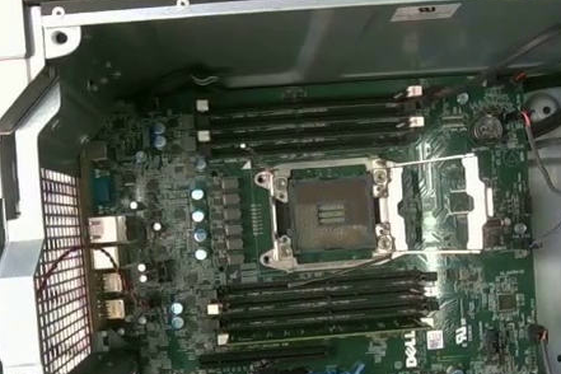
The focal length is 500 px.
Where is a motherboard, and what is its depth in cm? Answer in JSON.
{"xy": [331, 229], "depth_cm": 35.0}
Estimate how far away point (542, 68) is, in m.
0.33
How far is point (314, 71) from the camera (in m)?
0.32
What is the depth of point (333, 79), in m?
0.34
